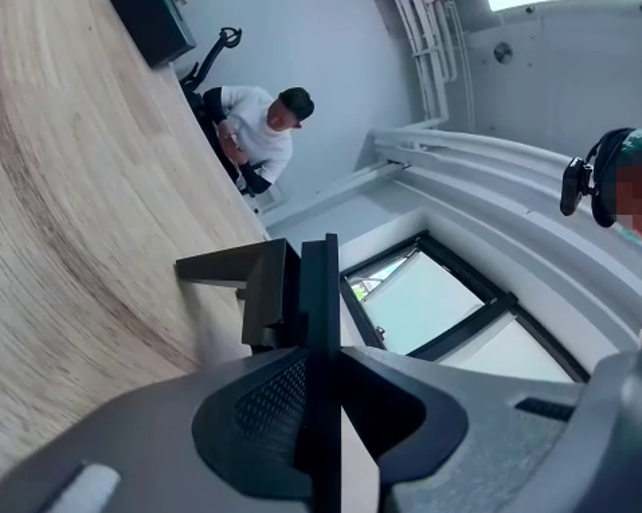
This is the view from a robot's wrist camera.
point <314, 215> distance from lens:
2.1 m
point <465, 261> distance from point <421, 94>:
2.1 m
point <465, 261> depth value:
1.3 m
lens-to-point <407, 151> distance:
1.6 m
measured depth of point <421, 94>:
1.9 m
